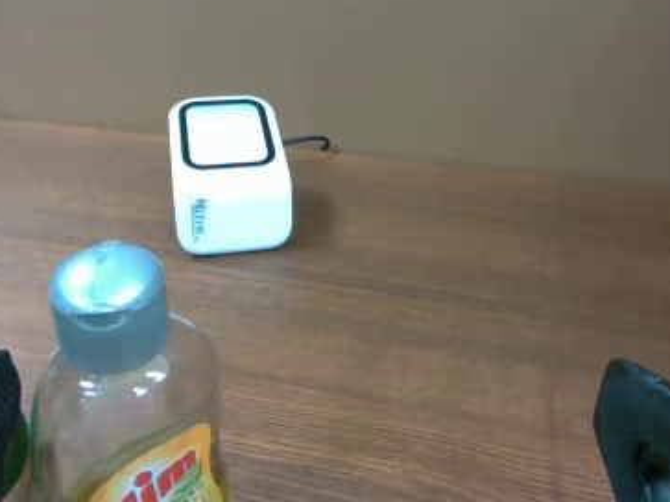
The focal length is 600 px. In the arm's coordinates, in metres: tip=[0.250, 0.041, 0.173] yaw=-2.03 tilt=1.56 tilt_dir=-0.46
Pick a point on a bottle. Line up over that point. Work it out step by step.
Bottle: pixel (126, 394)
Going straight down, the gripper lands: below the picture
Gap right in the picture ≈ -0.050 m
Gap up in the picture ≈ 0.054 m
Picture right, in the arm's axes = (cos(yaw), sin(yaw)) = (cos(-2.03), sin(-2.03)) = (-0.443, -0.896)
Picture up, in the arm's axes = (-sin(yaw), cos(yaw)) = (0.896, -0.443)
Move = gap right × picture right + gap up × picture up = -0.050 × (-0.443, -0.896) + 0.054 × (0.896, -0.443) = (0.071, 0.021) m
Goal = tip + move = (0.250, 0.041) + (0.071, 0.021) = (0.321, 0.062) m
Distance to move = √(0.071² + 0.021²) = 0.074 m
Already lined up (within 0.02 m)? 0.074 ≥ 0.02, so no
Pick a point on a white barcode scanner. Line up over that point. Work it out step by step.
White barcode scanner: pixel (229, 168)
Going straight down, the gripper lands: below the picture
Gap right in the picture ≈ -0.059 m
Gap up in the picture ≈ 0.349 m
Picture right, in the arm's axes = (cos(yaw), sin(yaw)) = (cos(-2.03), sin(-2.03)) = (-0.443, -0.896)
Picture up, in the arm's axes = (-sin(yaw), cos(yaw)) = (0.896, -0.443)
Move = gap right × picture right + gap up × picture up = -0.059 × (-0.443, -0.896) + 0.349 × (0.896, -0.443) = (0.339, -0.102) m
Goal = tip + move = (0.250, 0.041) + (0.339, -0.102) = (0.589, -0.061) m
Distance to move = √(0.339² + (-0.102)²) = 0.354 m
Already lined up (within 0.02 m)? 0.354 ≥ 0.02, so no
